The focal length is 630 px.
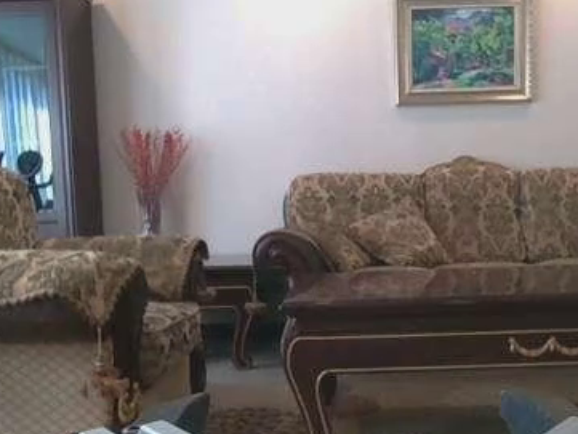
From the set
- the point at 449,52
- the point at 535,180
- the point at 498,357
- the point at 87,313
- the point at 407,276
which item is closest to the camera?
the point at 87,313

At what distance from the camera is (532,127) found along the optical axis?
12.489 ft

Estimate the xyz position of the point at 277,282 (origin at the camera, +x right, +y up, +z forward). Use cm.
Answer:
(-5.0, -31.7, 301.6)

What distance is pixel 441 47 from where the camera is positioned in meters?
3.850

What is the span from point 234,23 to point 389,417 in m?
2.639

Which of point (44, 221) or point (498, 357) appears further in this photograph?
point (44, 221)

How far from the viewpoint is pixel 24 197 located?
2501 mm

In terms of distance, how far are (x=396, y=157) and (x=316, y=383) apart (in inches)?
92.39

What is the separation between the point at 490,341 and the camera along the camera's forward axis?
5.605 feet

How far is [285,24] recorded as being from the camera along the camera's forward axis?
3.932 m

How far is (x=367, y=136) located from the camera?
3.889m

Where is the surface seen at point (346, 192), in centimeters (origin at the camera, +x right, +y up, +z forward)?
(32.9, 13.1, 358.7)

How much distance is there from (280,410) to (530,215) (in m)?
1.909

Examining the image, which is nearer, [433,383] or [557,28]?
[433,383]

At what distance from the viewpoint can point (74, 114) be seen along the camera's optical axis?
367.4 centimetres

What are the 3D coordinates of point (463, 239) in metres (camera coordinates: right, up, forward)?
(0.979, -0.128, 3.496)

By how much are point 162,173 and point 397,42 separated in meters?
1.621

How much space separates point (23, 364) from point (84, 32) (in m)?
2.777

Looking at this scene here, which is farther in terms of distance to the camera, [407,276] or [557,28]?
[557,28]

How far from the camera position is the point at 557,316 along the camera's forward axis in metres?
1.683

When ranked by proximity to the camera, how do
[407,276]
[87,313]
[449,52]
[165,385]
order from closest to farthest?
[87,313] < [165,385] < [407,276] < [449,52]

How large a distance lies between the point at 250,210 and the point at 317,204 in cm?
53.2

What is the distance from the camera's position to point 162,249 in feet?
8.043
